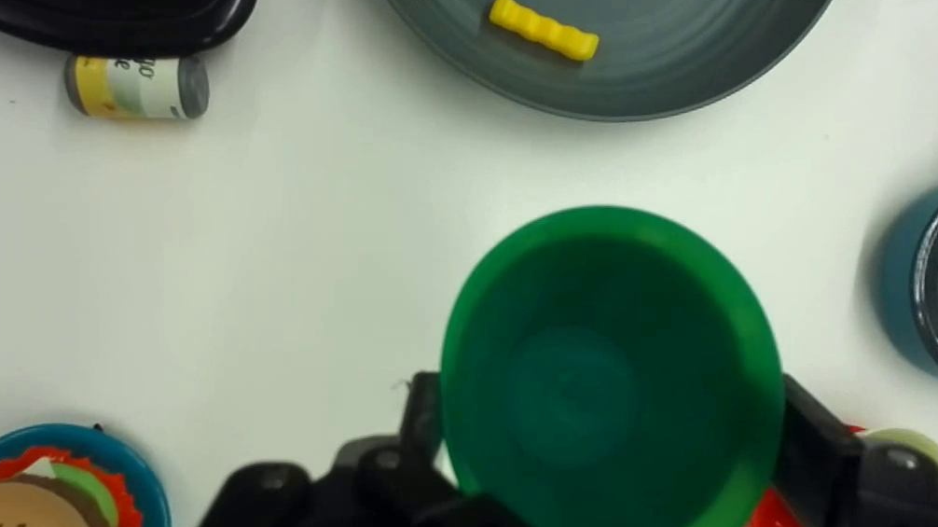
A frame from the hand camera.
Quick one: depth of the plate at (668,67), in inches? About 13 in from the camera.
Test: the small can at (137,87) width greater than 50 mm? No
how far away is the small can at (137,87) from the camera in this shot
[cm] The camera is 29 cm from the small can at (137,87).
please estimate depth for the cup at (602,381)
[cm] About 19 cm from the camera.
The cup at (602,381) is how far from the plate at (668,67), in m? Roughly 0.22 m.
